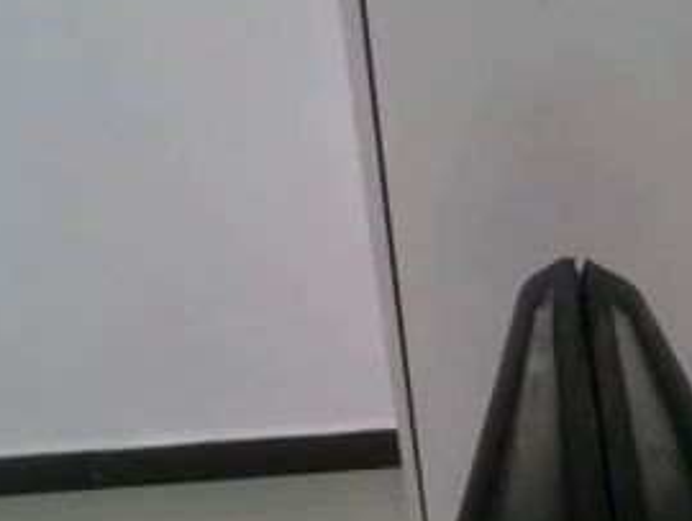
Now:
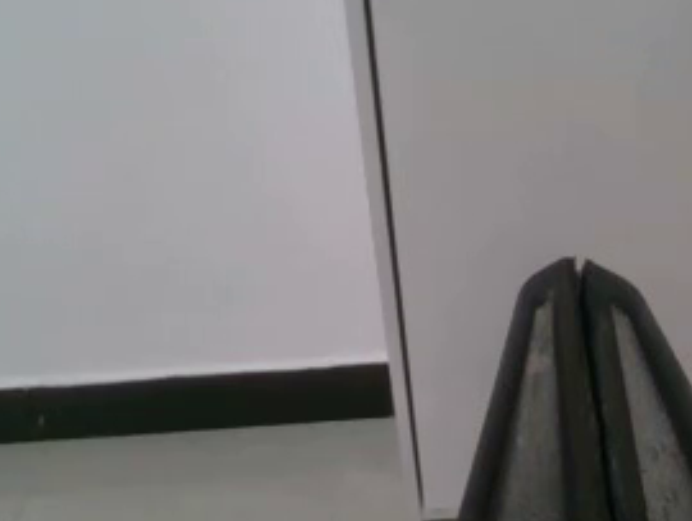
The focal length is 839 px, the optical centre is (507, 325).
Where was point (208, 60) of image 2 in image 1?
[245, 212]
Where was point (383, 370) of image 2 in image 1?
[392, 433]
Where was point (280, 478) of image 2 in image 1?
out of view
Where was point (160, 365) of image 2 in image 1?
[200, 431]
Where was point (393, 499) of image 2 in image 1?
out of view
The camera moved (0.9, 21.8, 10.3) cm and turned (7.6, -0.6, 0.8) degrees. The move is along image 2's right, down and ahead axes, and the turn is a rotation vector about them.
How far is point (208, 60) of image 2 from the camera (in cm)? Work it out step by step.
Same point in image 1: (245, 212)
Lens distortion: small
With the camera's turn undone = (245, 212) rotated by (-7.6, 0.6, -0.8) degrees = (256, 328)
Parallax in y = 328 - 60 = 268 px
Pixels from centre = 328 - 325 = 3 px
Depth = (focal length × move down - pixels from centre × move ahead) / parallax = (839 × 21.8 - 3 × 10.3) / 268 = (18290.2 - 30.9) / 268 = 18259.3 / 268 = 68.1 cm
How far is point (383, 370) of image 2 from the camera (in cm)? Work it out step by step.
Same point in image 1: (392, 433)
Lens distortion: small
With the camera's turn undone = (392, 433) rotated by (-7.6, 0.6, -0.8) degrees = (400, 550)
Parallax in y = 550 - 370 = 180 px
Pixels from centre = 550 - 325 = 225 px
Depth = (focal length × move down - pixels from centre × move ahead) / parallax = (839 × 21.8 - 225 × 10.3) / 180 = (18290.2 - 2317.5) / 180 = 15972.7 / 180 = 88.7 cm
